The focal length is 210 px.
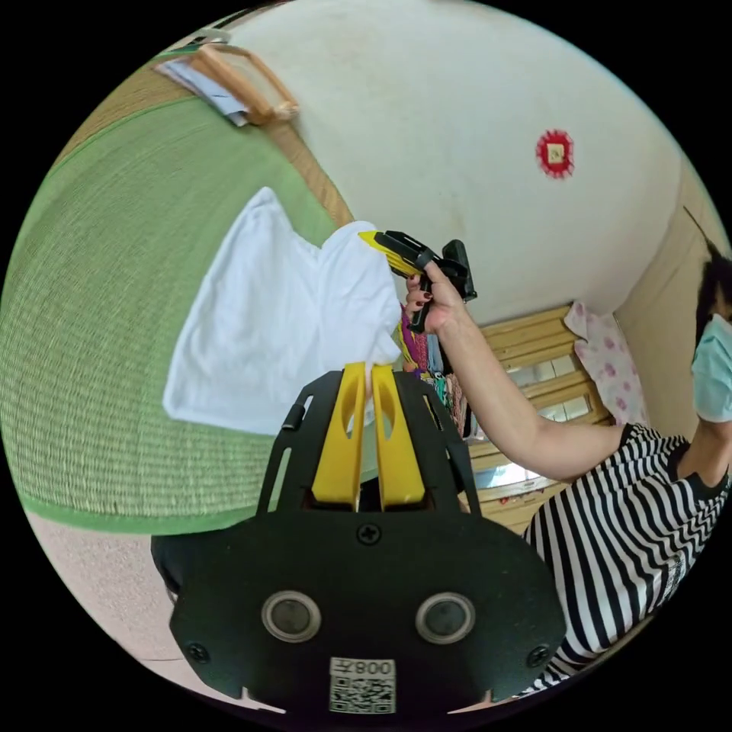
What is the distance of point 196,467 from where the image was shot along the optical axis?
182 mm

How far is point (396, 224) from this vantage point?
1.16 meters

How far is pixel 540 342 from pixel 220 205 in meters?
2.85

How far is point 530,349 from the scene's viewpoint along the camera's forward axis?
6.695 feet

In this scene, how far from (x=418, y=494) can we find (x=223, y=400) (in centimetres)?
27.5

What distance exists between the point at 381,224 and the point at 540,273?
1604mm

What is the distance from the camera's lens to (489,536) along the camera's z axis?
0.142ft

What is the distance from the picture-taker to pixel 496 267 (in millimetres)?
1508

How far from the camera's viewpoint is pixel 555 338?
76.19 inches

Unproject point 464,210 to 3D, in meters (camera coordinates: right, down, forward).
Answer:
(0.595, -1.021, 1.037)

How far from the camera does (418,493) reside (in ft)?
0.20

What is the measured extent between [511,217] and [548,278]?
1003 mm

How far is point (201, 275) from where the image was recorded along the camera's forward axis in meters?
0.24

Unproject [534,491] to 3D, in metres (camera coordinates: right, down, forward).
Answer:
(1.710, 1.229, 1.616)

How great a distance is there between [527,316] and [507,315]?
12.03 inches

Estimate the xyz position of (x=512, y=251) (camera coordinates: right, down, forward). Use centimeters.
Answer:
(113.8, -97.3, 132.9)

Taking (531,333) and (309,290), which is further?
(531,333)

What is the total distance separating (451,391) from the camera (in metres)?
1.30

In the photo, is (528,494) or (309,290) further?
(528,494)

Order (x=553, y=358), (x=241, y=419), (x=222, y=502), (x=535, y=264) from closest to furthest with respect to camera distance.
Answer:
(x=222, y=502) → (x=241, y=419) → (x=535, y=264) → (x=553, y=358)

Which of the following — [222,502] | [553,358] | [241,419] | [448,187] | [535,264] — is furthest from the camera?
[553,358]

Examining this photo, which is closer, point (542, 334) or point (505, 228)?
point (505, 228)

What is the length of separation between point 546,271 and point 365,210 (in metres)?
1.77
